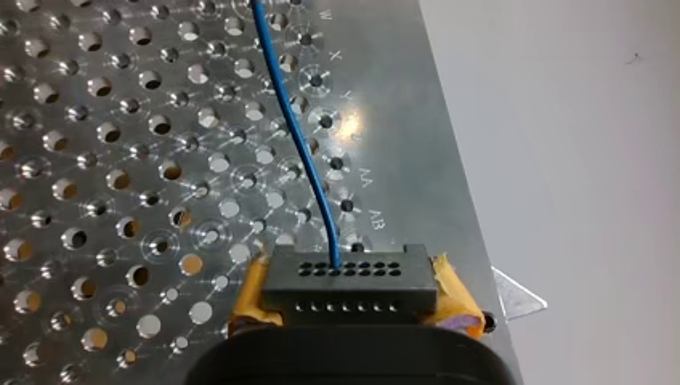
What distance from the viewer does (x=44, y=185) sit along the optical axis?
7.49 inches

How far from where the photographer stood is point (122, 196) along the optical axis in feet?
0.643

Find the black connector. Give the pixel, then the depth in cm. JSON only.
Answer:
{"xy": [348, 271], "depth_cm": 12.4}

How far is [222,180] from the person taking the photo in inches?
8.10

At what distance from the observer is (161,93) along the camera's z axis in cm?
20.6

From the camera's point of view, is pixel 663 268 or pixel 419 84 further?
pixel 663 268

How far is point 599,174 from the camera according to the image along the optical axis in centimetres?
26.6

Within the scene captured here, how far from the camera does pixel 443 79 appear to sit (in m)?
0.251

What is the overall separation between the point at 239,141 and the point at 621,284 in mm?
211

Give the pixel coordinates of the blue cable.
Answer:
[299, 137]

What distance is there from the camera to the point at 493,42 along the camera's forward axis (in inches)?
10.30

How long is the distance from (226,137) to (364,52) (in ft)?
0.255

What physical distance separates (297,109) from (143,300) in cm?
10.4

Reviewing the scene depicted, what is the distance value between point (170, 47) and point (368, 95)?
0.294 feet

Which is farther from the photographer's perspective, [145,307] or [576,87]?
[576,87]

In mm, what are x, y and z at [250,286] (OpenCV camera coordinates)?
(-24, 21, 127)

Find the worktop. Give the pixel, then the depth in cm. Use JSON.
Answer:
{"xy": [121, 161], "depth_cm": 19.8}

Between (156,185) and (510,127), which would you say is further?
(510,127)

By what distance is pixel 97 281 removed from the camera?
0.621 ft

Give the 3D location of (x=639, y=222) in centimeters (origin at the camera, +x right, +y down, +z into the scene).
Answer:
(16.4, 0.9, 26.8)
